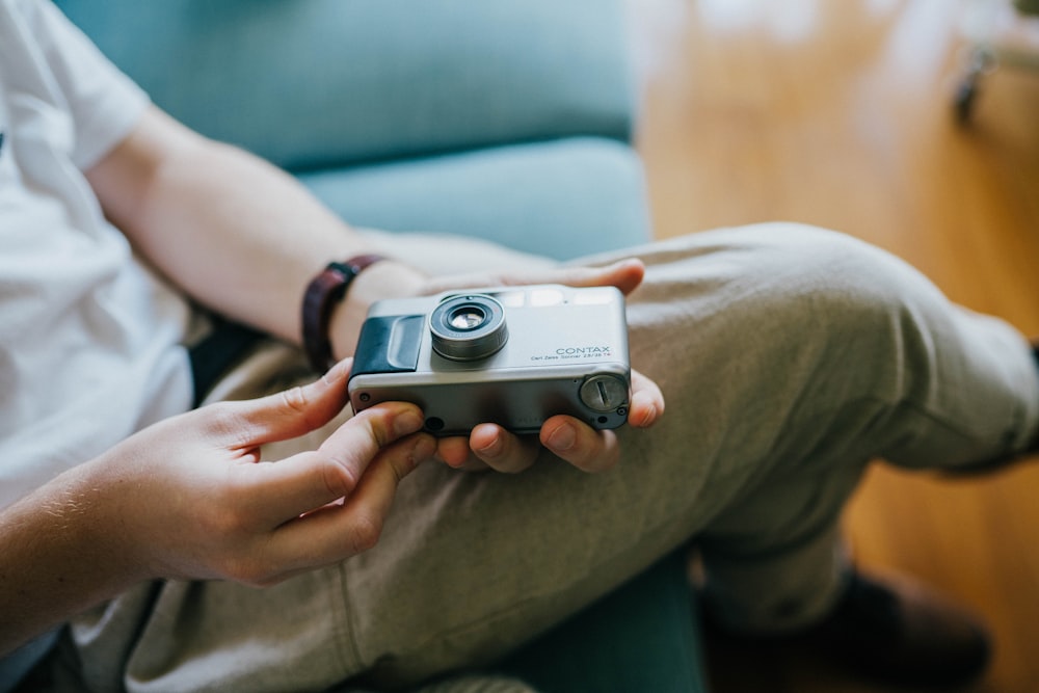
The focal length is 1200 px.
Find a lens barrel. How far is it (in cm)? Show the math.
Pixel: (468, 327)
Endpoints: (430, 332), (504, 322)
Apparent size = √((504 - 430)² + (332 - 322)²) = 75 px
Actual size ≈ 2.8 cm
Depth = focal length · actual size / apparent size = 1200 · 2.8 / 75 = 44.8 cm
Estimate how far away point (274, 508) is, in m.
0.43
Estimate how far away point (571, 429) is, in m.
0.46
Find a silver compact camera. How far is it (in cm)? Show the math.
Pixel: (499, 357)
Endpoints: (355, 360), (625, 355)
Apparent size = √((625 - 355)² + (360 - 355)²) = 270 px
Actual size ≈ 10.3 cm
Depth = focal length · actual size / apparent size = 1200 · 10.3 / 270 = 45.8 cm
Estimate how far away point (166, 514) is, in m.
0.45
